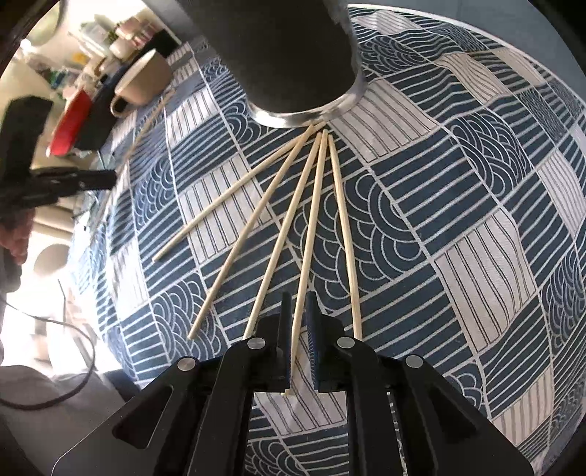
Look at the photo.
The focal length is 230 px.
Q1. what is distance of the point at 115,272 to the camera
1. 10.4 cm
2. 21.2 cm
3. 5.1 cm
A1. 2

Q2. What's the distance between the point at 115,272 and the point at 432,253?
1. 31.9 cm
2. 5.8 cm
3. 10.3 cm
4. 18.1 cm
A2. 1

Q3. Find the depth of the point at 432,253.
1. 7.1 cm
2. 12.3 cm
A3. 2

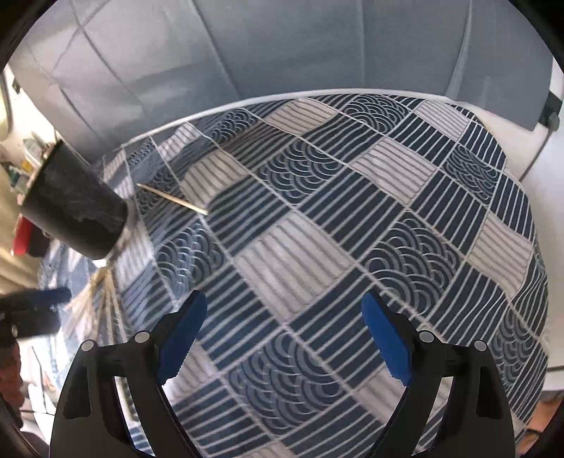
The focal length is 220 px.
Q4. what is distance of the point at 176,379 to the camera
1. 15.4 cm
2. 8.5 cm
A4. 1

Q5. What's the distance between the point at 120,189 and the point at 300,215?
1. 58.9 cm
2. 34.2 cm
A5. 2

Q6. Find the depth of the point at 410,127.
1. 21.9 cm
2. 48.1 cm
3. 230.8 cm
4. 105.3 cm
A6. 1

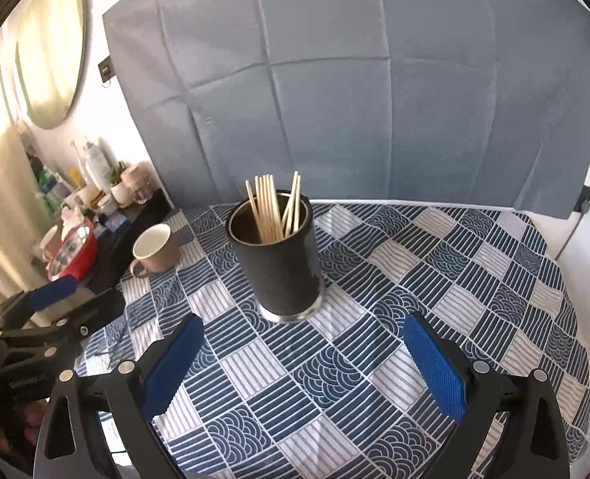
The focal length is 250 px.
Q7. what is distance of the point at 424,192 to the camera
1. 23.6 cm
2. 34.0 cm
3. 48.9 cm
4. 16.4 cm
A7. 3

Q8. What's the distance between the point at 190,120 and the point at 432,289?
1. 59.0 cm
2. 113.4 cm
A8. 1

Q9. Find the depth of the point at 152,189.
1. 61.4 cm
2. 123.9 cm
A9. 1

